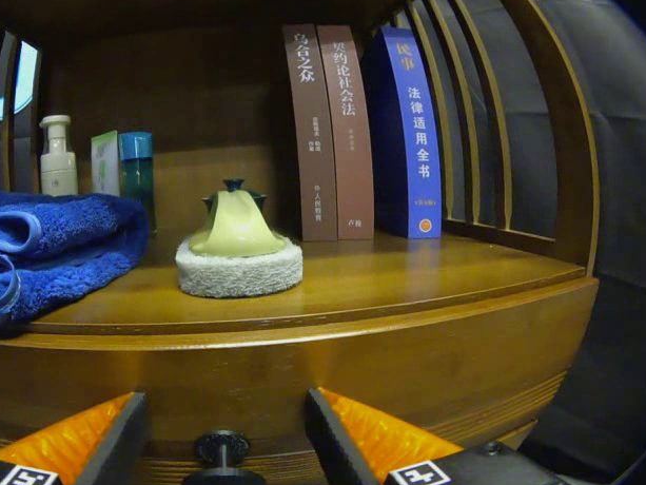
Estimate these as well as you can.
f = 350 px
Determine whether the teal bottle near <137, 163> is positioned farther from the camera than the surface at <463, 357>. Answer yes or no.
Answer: Yes.
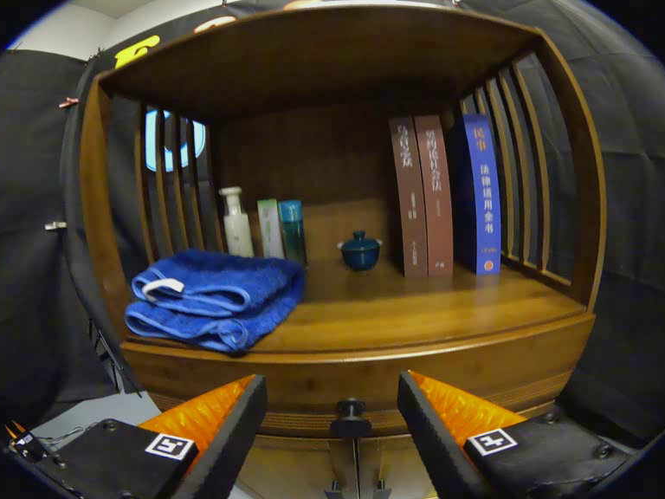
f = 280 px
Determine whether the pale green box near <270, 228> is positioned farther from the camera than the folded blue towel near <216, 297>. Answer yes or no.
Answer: Yes.
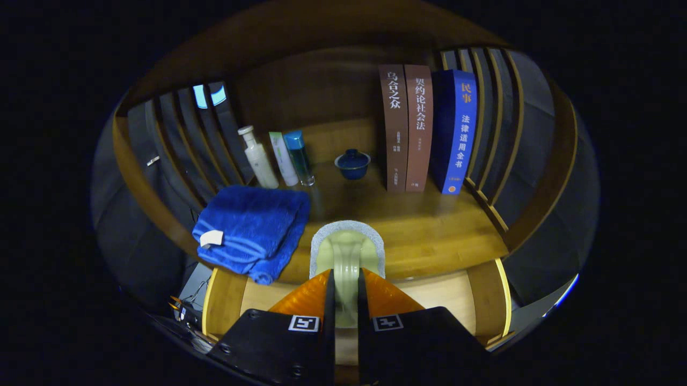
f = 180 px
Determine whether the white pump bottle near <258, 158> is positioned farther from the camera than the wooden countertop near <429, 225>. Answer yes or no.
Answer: Yes.
